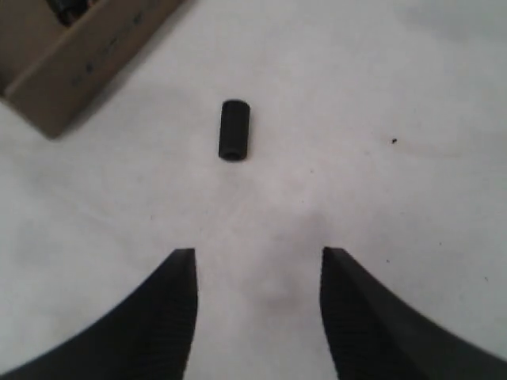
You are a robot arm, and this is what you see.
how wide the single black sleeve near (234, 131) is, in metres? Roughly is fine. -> About 0.02 meters
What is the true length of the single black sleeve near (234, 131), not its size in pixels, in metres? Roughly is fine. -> About 0.04 meters
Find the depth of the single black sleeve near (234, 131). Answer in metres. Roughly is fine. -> About 0.24 meters
